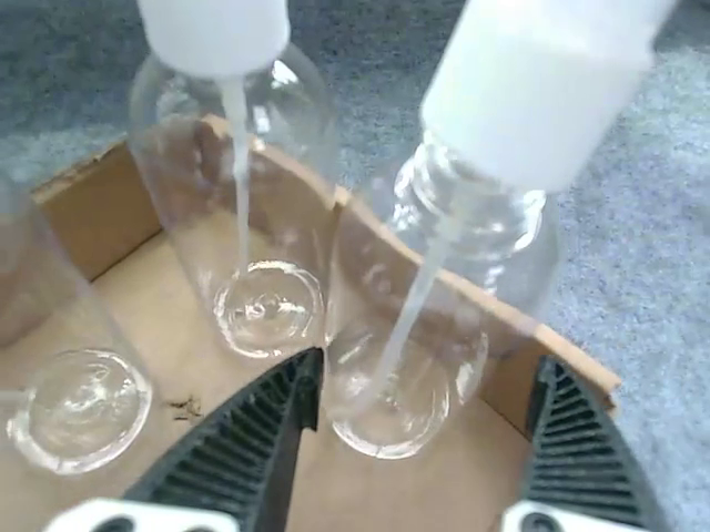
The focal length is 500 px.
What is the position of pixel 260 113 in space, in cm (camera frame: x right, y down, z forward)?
(-2.0, -2.8, 9.2)

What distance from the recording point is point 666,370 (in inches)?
7.04

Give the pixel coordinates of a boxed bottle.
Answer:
(444, 287)

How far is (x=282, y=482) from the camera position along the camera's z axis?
0.10 meters

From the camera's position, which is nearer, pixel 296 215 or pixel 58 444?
pixel 296 215

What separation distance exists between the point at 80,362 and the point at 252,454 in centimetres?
9.4

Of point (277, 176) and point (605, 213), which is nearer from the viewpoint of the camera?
point (277, 176)

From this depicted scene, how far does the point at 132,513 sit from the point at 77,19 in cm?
26.7

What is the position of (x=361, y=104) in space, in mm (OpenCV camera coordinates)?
(-3, -77, 238)

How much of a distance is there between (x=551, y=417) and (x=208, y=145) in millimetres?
85

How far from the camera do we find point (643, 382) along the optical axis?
176mm

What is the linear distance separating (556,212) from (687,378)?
0.08 meters

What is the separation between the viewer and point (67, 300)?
109 millimetres

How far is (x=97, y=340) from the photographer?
15.0 centimetres

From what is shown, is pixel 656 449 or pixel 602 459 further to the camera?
pixel 656 449

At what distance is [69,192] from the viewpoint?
14.7 centimetres

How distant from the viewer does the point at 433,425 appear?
0.15 meters

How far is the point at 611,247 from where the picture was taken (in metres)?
0.21
